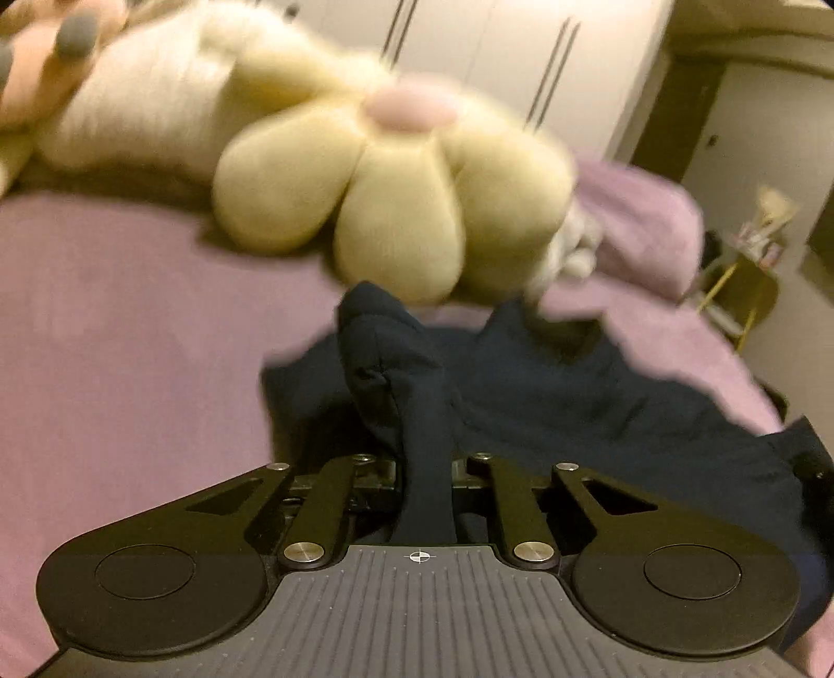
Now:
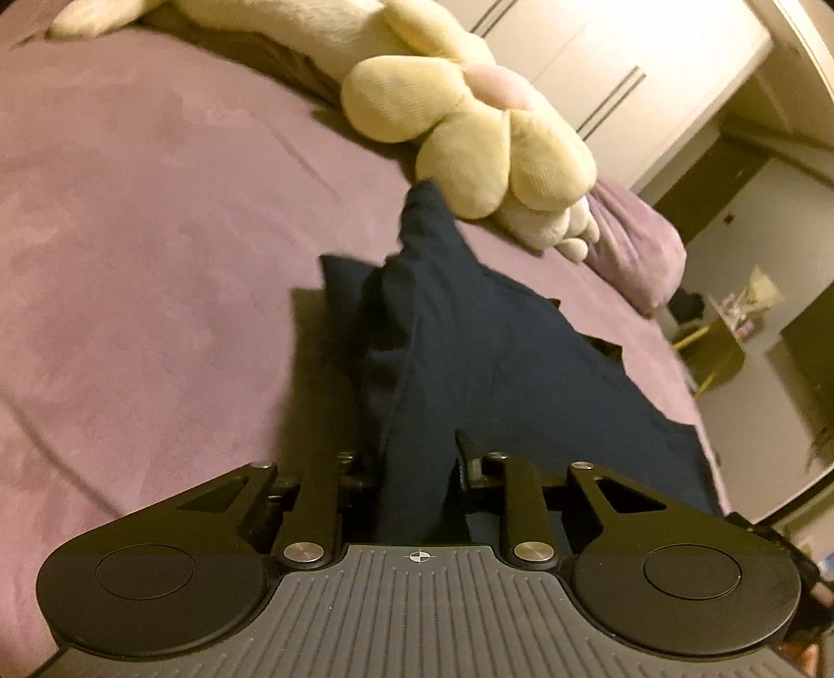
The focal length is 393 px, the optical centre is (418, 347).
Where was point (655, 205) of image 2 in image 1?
[635, 156]
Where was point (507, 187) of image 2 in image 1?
[465, 242]
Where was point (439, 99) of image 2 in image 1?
[333, 163]
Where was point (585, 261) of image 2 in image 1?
[595, 270]
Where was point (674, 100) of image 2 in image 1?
[616, 41]
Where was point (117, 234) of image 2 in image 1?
out of view
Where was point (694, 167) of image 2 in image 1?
[658, 100]
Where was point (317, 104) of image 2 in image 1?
[206, 218]
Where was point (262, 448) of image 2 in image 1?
out of view
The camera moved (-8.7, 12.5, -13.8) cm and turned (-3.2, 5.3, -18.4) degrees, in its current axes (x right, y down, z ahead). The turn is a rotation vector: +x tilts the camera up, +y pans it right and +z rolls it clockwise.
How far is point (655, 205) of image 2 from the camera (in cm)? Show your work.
Same point in image 1: (635, 156)
Lens distortion: too large to triangulate
Depth ~ 328.4 cm
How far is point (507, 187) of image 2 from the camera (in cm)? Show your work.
Same point in image 1: (465, 242)
Lens distortion: too large to triangulate
Depth ~ 58.2 cm
